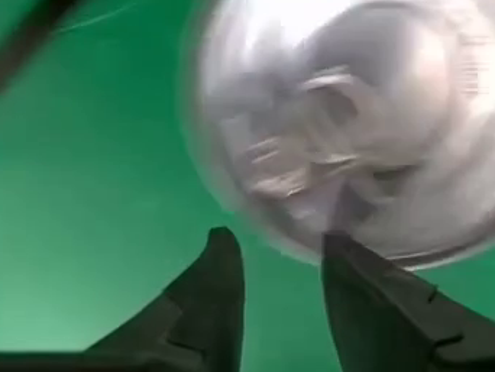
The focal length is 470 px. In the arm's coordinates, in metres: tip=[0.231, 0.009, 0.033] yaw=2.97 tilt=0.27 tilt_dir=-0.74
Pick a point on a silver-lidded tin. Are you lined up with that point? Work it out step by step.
Silver-lidded tin: pixel (392, 83)
Spot straight below the gripper: (300, 222)
Error right in the picture ≈ 0.023 m
Error up in the picture ≈ 0.038 m
Picture right, in the arm's axes = (cos(yaw), sin(yaw)) = (cos(2.97), sin(2.97)) = (-0.985, 0.171)
Picture up, in the arm's axes = (-sin(yaw), cos(yaw)) = (-0.171, -0.985)
Move = error right · picture right + error up · picture up = 0.023 · (-0.985, 0.171) + 0.038 · (-0.171, -0.985) = (-0.029, -0.033) m
Target = tip + move = (0.231, 0.009) + (-0.029, -0.033) = (0.202, -0.024) m
Distance to move = √((-0.029)² + (-0.033)²) = 0.044 m
Lined up (within 0.02 m)? 0.044 ≥ 0.02, so no
